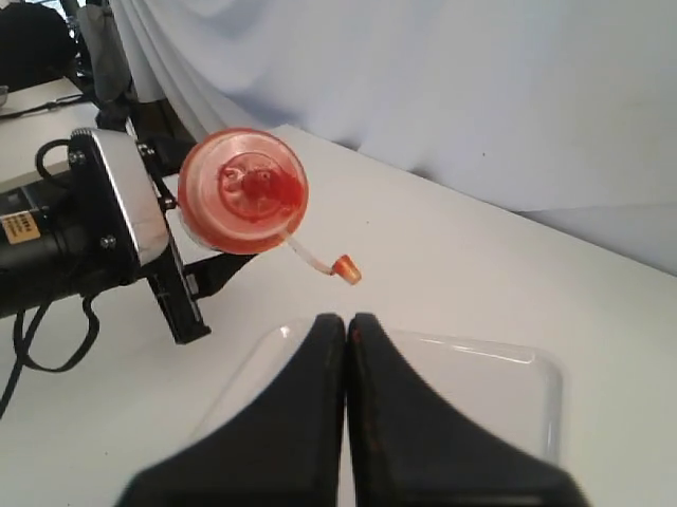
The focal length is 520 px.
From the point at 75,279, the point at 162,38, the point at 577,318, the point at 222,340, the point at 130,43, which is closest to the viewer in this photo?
the point at 75,279

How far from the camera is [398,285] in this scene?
0.537m

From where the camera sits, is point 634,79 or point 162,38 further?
point 162,38

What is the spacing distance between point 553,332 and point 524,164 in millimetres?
199

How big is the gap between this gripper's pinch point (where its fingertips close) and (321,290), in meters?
0.437

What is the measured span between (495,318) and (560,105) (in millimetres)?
207

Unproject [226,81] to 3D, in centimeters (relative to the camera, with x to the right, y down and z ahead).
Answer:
(-26.6, -36.3, 125.5)

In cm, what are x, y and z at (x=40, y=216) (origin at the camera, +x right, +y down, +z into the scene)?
(-17.3, -1.0, 30.6)

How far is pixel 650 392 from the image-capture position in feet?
1.225

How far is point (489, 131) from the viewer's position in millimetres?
581

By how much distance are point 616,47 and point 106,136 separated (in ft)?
1.255

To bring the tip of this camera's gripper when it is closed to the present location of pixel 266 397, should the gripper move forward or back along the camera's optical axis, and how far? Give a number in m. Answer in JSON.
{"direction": "back", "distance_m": 0.040}

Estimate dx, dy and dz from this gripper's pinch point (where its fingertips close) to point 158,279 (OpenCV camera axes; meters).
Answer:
(-0.112, -0.005, 0.202)

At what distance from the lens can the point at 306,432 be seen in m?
0.068

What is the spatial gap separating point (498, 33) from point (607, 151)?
15.2 cm

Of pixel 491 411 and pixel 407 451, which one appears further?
pixel 491 411

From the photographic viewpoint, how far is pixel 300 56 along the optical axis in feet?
2.905

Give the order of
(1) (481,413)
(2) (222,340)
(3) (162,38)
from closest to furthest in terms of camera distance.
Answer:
(1) (481,413), (2) (222,340), (3) (162,38)

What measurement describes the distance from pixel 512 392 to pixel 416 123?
0.398m

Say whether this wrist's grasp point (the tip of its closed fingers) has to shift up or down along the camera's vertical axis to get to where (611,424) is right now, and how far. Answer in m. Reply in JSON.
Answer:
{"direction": "down", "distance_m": 0.097}

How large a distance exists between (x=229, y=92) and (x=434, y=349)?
1.005m

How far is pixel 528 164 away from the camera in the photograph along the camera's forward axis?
55.5 centimetres

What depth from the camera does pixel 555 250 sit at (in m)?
0.537

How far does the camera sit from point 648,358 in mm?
399

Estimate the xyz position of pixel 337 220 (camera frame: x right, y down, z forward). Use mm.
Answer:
(0, -17, 685)

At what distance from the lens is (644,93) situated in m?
0.414

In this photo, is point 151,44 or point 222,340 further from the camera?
point 151,44
